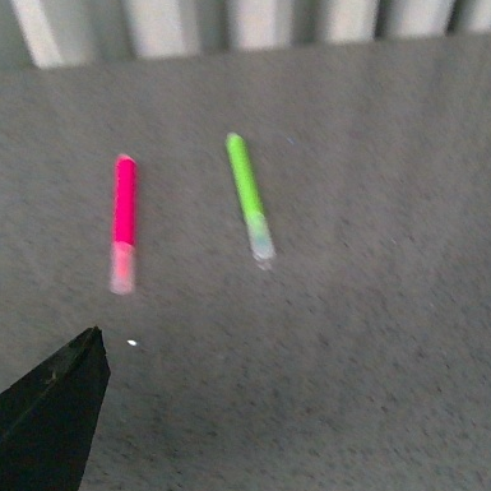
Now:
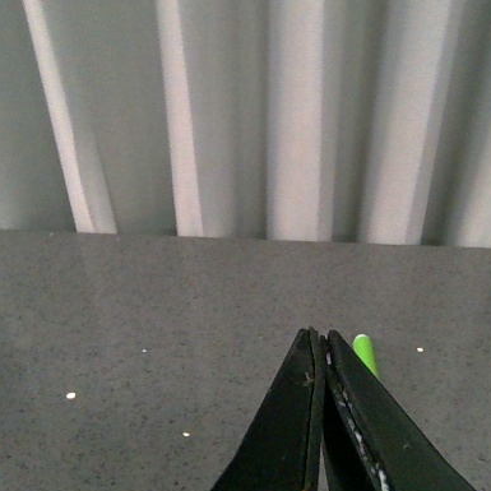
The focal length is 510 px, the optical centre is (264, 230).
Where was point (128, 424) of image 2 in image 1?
[13, 250]
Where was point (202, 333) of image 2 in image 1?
[76, 159]
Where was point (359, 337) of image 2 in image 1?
[230, 137]
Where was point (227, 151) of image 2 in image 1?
out of view
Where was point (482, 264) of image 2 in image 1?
[350, 57]
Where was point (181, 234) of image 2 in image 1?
[40, 66]
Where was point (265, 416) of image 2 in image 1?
on the gripper
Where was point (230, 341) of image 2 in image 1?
[106, 161]
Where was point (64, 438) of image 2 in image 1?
out of view
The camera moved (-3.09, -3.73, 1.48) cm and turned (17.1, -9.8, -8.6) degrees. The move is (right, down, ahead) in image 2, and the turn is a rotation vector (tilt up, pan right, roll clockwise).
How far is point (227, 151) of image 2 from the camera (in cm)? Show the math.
Same point in image 1: out of view, so can't triangulate
Depth by eye ≈ 57.9 cm
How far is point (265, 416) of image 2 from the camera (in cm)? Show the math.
Same point in image 1: it moves with the camera, so can't triangulate
Depth by eye ≈ 7.3 cm
